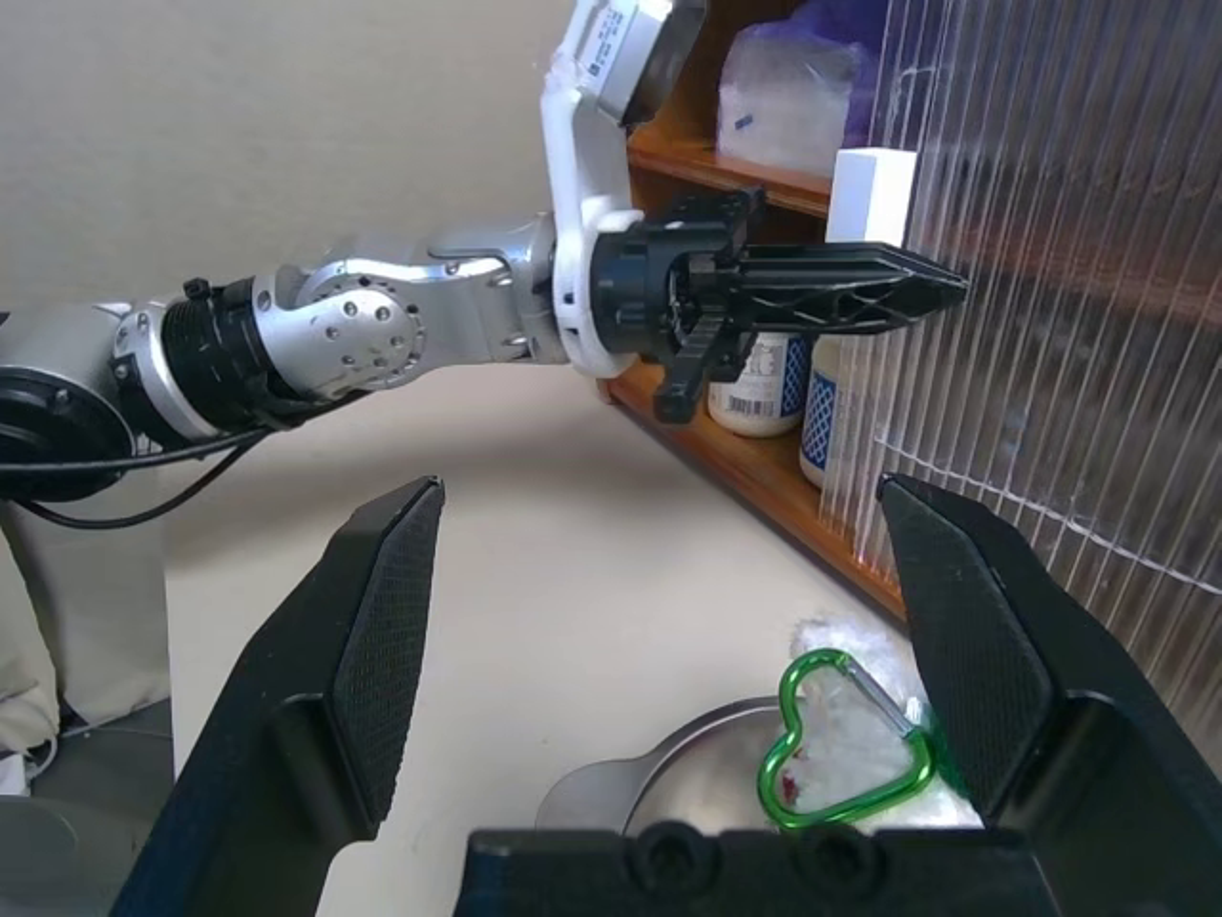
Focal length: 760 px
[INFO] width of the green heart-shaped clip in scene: 0.042 m
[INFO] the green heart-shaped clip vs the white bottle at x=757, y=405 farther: The white bottle
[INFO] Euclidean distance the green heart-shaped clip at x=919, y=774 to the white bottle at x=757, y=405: 0.241 m
